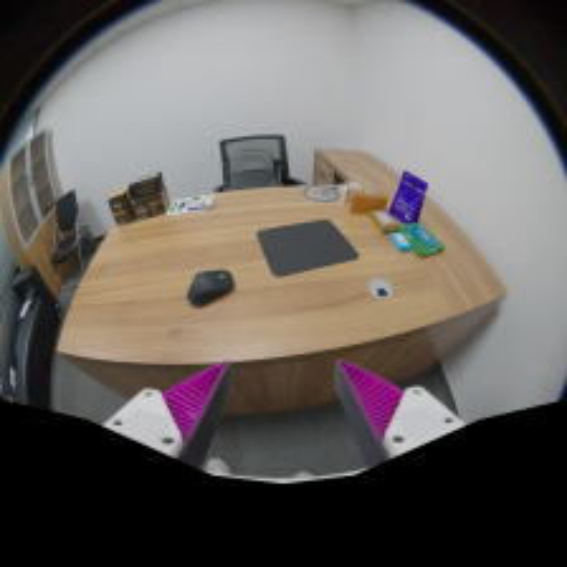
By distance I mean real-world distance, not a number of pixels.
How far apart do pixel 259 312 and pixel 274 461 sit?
85.5 cm

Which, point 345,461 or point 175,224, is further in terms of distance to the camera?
point 345,461

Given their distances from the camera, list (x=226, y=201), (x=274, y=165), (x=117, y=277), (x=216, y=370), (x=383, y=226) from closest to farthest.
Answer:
(x=216, y=370) < (x=117, y=277) < (x=383, y=226) < (x=226, y=201) < (x=274, y=165)

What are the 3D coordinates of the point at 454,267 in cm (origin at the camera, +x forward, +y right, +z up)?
(60.2, 59.7, 5.5)

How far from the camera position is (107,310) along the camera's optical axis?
45.8 cm

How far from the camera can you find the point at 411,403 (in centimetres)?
8.6

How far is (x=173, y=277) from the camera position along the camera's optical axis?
54.5 centimetres

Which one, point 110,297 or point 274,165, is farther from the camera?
point 274,165

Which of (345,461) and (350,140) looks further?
(350,140)

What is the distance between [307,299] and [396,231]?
1.494ft

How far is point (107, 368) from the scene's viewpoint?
397 millimetres

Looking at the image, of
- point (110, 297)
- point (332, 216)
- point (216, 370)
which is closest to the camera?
point (216, 370)

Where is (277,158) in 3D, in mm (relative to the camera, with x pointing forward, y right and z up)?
(1264, -43, 798)

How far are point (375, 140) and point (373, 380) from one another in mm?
1877

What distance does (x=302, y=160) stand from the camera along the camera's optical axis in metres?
1.838

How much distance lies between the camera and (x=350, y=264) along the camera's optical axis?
587 mm

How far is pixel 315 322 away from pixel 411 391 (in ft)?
1.201

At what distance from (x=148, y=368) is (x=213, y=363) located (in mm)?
167

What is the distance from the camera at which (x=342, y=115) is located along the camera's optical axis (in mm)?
1514

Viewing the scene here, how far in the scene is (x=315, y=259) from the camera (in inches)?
23.37

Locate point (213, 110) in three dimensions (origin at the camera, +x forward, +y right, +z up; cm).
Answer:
(134.1, -58.0, 143.1)

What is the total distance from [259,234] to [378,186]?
745 mm

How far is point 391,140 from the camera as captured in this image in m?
1.207
